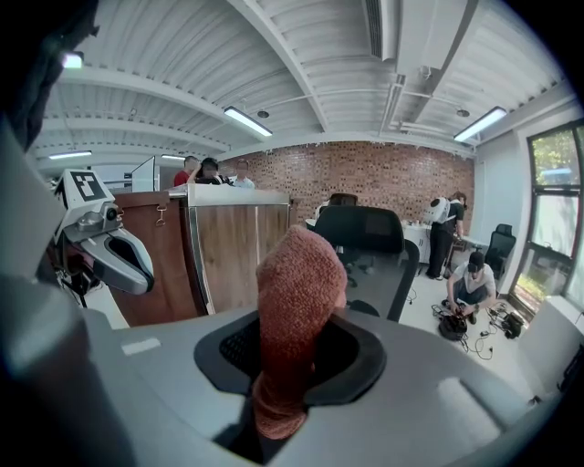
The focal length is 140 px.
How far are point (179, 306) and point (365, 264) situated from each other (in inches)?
29.03

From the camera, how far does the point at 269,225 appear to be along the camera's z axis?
831mm

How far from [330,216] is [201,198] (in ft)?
1.578

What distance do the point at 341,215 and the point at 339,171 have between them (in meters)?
2.548

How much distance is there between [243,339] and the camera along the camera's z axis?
6.9cm

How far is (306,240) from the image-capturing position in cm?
8.5

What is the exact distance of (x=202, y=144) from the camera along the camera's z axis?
2.910 metres

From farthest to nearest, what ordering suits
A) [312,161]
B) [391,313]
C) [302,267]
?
[312,161], [391,313], [302,267]

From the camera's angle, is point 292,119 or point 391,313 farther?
point 292,119

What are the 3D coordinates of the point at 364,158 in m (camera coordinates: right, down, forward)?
(1.408, -1.534, 2.378)

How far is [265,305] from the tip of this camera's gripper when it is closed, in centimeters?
3.2

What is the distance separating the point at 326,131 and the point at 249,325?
342.0 cm

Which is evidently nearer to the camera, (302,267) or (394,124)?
(302,267)

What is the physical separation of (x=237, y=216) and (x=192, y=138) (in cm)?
377.8

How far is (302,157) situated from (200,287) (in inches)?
123.87

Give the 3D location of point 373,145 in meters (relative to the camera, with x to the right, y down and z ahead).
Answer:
(1.589, -1.788, 2.246)

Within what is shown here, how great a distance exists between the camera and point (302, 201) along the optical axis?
3.064 meters

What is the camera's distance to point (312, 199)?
2970mm

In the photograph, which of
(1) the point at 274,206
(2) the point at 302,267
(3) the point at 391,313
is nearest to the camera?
(2) the point at 302,267

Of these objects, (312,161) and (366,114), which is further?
(312,161)

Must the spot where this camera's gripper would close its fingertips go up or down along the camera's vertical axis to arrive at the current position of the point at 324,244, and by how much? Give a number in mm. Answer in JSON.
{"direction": "up", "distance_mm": 47}

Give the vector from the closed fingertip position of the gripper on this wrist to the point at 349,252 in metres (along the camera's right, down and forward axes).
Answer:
(0.226, 0.018, 0.421)

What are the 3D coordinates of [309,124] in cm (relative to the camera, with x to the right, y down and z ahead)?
(33.8, -241.2, 252.8)

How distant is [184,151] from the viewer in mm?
3106

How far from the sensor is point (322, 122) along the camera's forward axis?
2.227m

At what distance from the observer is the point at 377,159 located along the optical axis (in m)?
2.283

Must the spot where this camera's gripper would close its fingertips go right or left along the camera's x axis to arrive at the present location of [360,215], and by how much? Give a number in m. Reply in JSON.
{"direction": "right", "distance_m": 0.264}
